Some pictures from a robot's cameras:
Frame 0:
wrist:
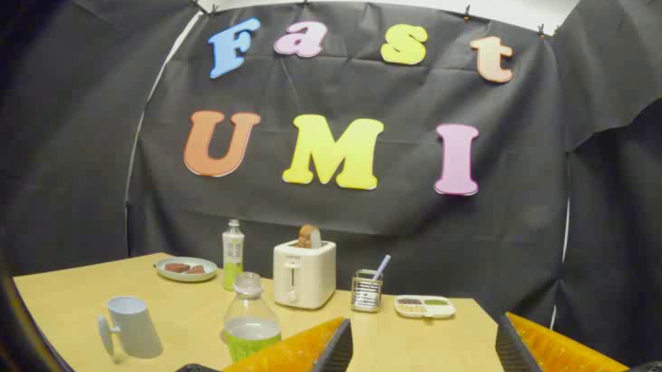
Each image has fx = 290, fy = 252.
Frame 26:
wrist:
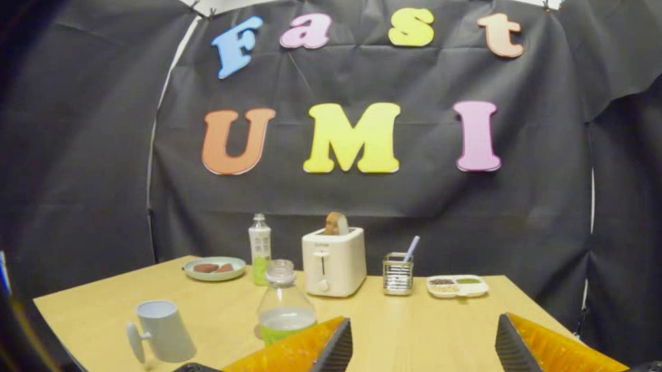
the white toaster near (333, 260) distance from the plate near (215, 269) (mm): 420
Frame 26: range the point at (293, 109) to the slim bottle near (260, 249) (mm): 630
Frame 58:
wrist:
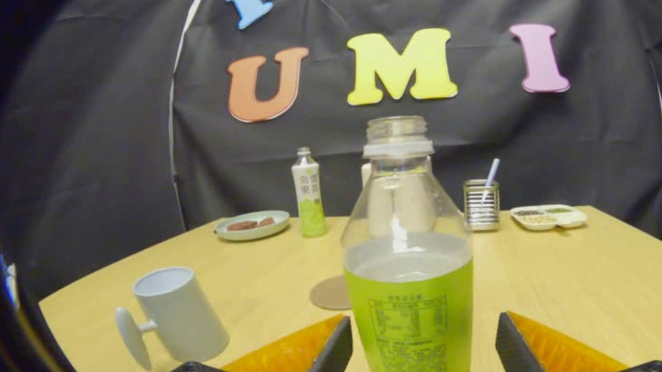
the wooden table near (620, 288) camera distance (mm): 197
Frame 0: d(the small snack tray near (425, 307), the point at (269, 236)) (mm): 607
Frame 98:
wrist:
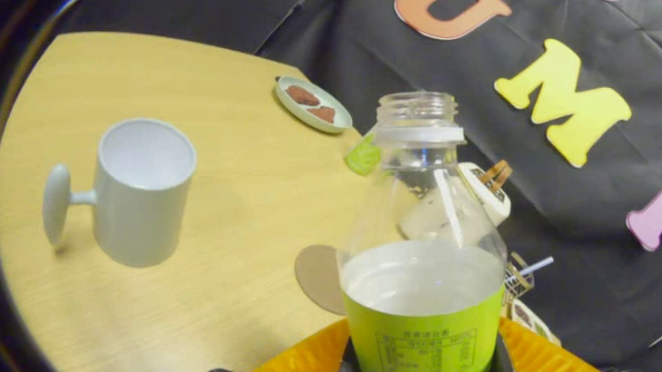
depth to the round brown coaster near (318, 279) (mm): 322
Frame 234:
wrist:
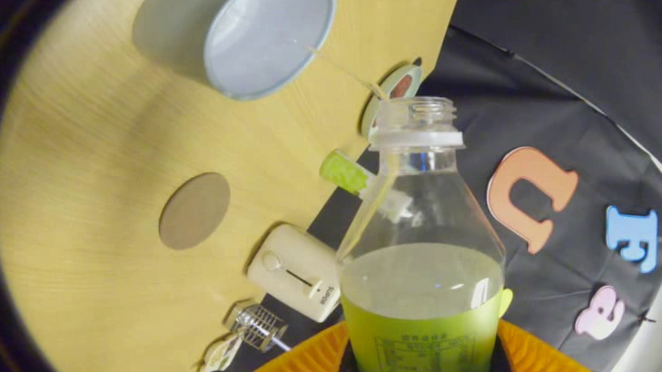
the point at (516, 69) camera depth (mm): 733
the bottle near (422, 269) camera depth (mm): 88
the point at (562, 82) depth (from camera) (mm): 696
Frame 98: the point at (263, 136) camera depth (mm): 516
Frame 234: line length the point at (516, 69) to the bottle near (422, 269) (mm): 964
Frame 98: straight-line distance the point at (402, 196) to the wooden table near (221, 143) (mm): 389
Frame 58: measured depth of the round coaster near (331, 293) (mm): 368
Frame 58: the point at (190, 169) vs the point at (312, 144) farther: point at (190, 169)
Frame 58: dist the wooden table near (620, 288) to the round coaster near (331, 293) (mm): 381
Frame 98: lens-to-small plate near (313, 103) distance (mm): 687
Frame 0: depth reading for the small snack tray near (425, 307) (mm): 669
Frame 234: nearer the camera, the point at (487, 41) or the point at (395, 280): point at (395, 280)
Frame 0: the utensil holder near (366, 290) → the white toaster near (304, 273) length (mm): 169
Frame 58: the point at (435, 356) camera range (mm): 110
